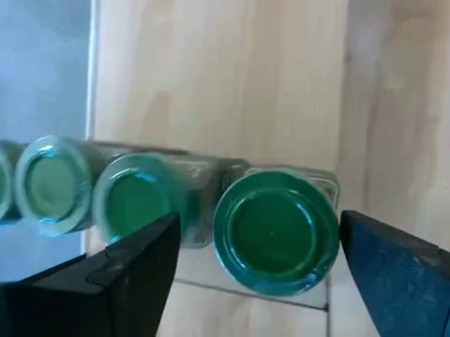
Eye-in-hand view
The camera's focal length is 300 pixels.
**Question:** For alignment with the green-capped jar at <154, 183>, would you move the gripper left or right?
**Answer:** Left.

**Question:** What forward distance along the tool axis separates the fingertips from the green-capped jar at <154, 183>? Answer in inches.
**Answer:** 0.4 in.

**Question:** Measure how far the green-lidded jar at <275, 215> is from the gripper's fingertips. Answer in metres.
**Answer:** 0.010 m.

